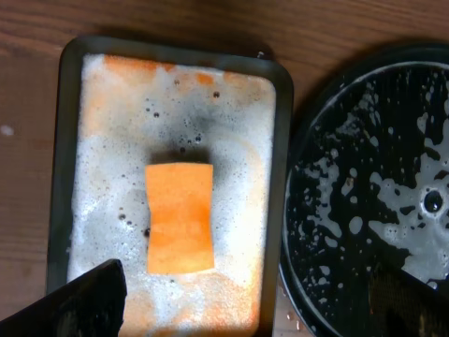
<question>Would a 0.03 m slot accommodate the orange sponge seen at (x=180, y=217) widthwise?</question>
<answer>nope</answer>
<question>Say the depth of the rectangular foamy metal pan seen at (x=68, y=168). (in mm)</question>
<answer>approximately 251 mm</answer>
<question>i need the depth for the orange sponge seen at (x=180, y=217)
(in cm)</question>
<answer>approximately 25.3 cm</answer>
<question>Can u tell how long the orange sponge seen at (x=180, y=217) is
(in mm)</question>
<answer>approximately 94 mm</answer>
